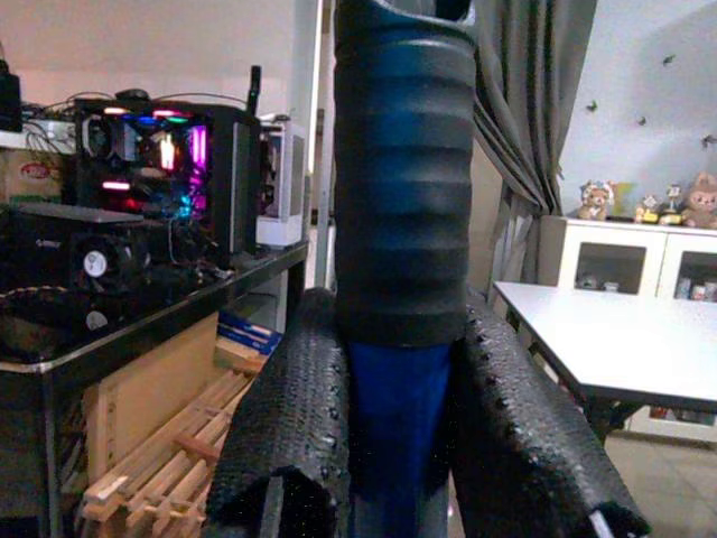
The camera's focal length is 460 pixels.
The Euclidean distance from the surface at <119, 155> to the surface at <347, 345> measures 133cm.
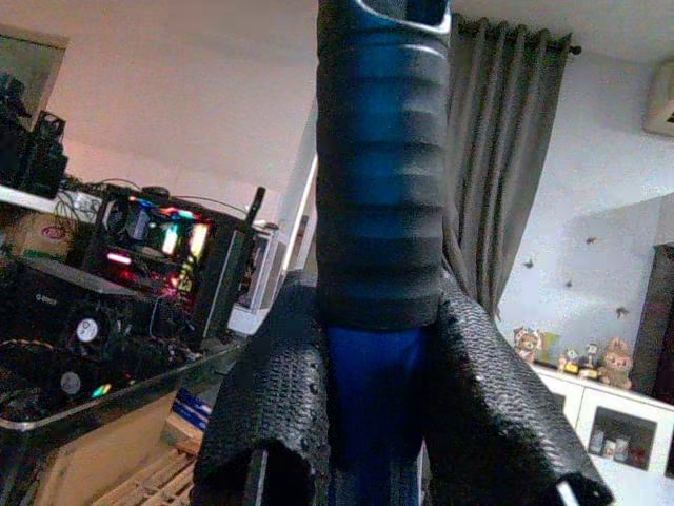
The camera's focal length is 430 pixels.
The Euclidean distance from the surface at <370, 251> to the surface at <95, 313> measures 103cm.
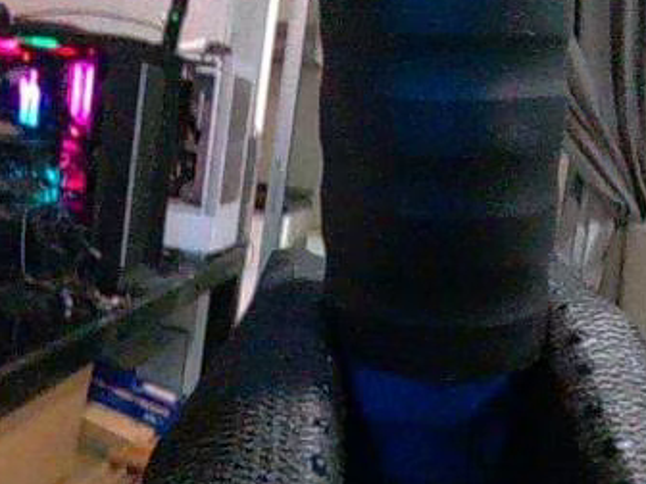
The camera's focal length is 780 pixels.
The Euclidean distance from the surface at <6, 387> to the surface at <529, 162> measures 97cm.
